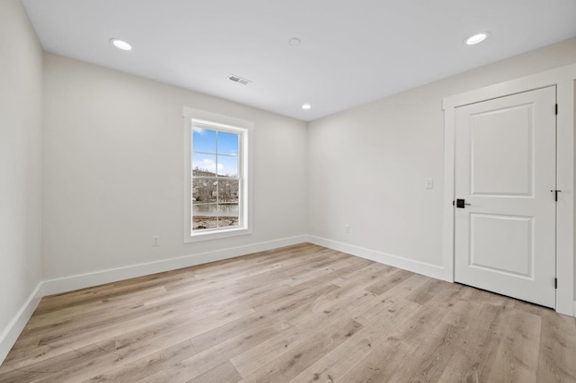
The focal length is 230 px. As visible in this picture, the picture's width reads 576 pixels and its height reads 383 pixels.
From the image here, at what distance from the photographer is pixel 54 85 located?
243 centimetres

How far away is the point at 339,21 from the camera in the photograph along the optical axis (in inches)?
75.7

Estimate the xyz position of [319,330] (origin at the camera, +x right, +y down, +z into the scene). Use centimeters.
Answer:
(25, 110, 182)

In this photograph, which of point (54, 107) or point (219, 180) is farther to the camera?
point (219, 180)

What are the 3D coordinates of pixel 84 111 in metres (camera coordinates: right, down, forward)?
(-2.27, -0.90, 2.59)

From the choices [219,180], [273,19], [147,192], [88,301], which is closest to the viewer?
[273,19]

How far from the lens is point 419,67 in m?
2.61

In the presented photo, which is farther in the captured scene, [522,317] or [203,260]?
[203,260]

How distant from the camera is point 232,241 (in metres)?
3.77

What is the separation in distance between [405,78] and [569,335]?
2855 millimetres

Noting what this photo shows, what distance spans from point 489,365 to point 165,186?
11.7 ft

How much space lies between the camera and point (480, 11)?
1.79 m

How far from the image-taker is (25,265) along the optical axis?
1.97 metres

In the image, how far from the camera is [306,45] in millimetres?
2246

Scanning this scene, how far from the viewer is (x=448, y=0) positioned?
169 cm

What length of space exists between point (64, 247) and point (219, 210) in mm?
1839

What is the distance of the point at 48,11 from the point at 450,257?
4.60 metres

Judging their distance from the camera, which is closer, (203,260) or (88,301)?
(88,301)

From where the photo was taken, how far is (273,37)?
213cm

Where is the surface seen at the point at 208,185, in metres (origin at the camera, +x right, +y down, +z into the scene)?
(-1.26, -0.10, 3.67)

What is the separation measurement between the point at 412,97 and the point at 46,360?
4.38 metres

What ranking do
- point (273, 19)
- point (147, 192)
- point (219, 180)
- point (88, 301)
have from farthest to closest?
point (219, 180)
point (147, 192)
point (88, 301)
point (273, 19)

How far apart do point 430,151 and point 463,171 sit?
46 centimetres
